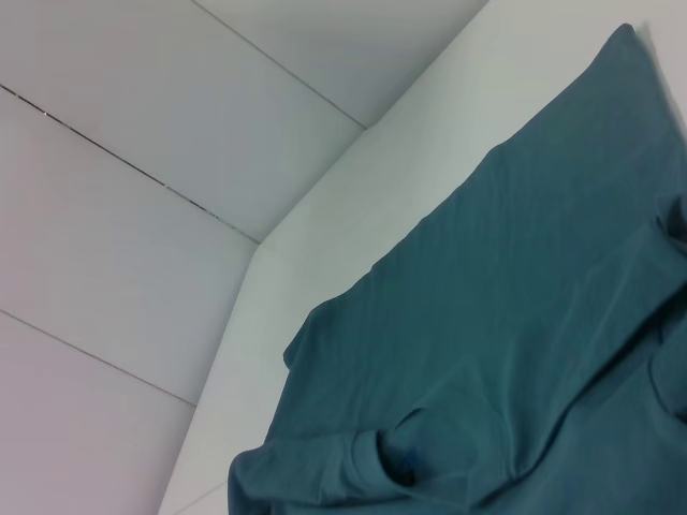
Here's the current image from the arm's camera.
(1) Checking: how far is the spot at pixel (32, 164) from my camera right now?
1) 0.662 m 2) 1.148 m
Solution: 2
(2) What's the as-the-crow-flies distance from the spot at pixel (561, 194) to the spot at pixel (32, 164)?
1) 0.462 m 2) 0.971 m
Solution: 2
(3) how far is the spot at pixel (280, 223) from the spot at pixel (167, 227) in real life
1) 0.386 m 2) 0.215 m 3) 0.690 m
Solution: 2
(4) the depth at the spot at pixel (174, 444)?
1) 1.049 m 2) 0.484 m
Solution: 1
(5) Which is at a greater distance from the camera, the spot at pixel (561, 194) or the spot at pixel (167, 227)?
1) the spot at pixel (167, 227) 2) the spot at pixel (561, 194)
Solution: 1
